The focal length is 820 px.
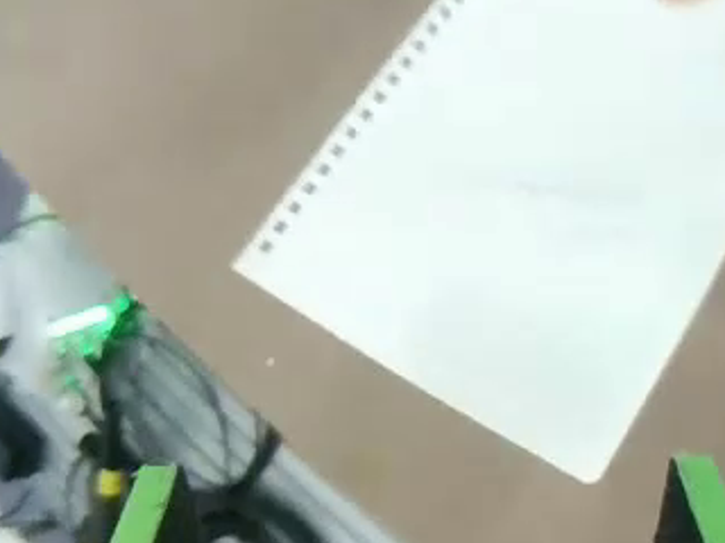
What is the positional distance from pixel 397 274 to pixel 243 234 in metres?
0.372

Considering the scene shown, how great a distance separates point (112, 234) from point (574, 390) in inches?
21.34

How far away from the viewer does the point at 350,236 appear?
26.9 centimetres

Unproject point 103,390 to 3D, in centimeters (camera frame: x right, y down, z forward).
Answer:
(-28.9, 12.8, 87.7)

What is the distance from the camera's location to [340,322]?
10.16 inches

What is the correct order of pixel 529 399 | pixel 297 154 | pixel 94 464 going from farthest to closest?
pixel 94 464 > pixel 297 154 > pixel 529 399

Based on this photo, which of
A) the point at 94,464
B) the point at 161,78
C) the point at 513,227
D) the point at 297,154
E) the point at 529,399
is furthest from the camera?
the point at 94,464

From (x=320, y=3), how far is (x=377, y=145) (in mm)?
317

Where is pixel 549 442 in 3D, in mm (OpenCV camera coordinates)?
(52, 49, 226)

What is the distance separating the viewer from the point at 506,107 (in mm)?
276

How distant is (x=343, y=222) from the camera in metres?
0.271

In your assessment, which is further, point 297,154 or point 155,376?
point 155,376

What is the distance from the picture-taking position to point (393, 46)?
0.534 meters

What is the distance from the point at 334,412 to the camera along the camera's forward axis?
597mm

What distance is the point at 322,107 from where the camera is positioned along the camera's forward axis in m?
0.567

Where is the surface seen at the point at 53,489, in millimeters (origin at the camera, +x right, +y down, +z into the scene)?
(-414, 280, 1009)

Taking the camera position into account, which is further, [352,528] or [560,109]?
[352,528]

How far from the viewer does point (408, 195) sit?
0.886 ft

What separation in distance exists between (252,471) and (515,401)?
2.114 feet

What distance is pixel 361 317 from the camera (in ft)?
0.845

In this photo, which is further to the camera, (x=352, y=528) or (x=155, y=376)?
(x=155, y=376)

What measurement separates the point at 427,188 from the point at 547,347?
0.223 feet

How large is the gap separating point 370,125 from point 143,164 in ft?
1.384
